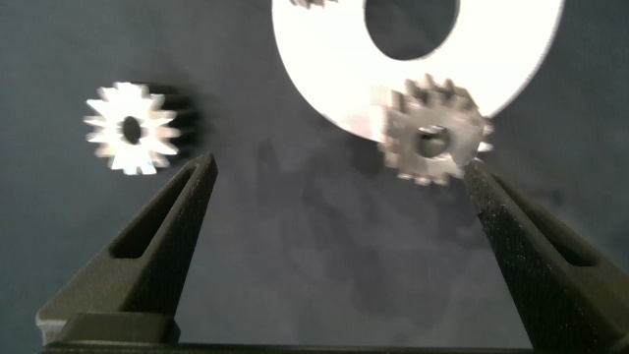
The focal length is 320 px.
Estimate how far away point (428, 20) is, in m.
0.165
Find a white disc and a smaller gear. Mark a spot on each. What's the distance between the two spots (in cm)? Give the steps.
White disc: at (489, 53), depth ≈ 16.4 cm
Smaller gear: at (435, 129), depth ≈ 14.4 cm
Gap in the image plane ≈ 5.5 cm
Depth gap = 16.4 − 14.4 = 2.0 cm
Total distance = √(gap in the image plane² + depth gap²) = √(5.5² + 2.0²) = 5.9 cm
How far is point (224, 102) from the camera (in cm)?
18.9
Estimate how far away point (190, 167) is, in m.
0.111
